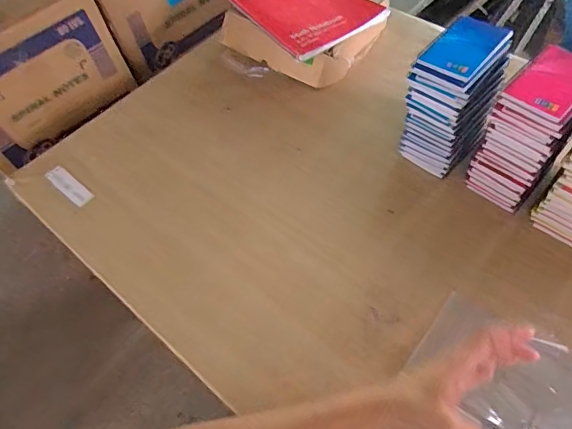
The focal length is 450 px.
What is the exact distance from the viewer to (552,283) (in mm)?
632

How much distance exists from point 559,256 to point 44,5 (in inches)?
40.15

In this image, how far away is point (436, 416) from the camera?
35.5cm

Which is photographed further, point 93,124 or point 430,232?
point 93,124

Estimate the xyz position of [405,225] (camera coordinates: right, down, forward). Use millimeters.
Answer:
(196, 18, 721)

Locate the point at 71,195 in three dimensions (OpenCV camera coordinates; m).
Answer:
(-0.405, -0.036, 0.882)

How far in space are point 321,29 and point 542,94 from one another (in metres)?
0.465

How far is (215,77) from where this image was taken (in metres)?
0.982

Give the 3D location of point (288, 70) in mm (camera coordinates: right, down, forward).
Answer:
(6, -302, 941)

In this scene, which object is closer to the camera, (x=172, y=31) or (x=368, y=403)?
(x=368, y=403)

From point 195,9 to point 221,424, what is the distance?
1085 mm

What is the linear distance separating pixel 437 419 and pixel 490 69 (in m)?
0.512

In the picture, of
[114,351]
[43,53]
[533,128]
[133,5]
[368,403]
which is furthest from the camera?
[114,351]

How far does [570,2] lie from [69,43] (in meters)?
1.094

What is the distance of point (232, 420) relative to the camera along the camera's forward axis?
38.4 centimetres

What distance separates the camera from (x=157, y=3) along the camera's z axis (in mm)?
1105

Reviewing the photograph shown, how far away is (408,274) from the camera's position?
0.680m

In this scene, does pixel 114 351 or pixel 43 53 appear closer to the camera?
pixel 43 53

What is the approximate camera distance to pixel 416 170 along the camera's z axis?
762 mm

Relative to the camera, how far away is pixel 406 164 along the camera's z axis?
0.767 metres

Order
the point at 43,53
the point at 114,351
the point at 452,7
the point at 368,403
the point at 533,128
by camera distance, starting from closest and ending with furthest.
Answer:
the point at 368,403 < the point at 533,128 < the point at 43,53 < the point at 114,351 < the point at 452,7

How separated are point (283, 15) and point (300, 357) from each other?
0.731 meters

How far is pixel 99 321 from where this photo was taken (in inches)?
69.60
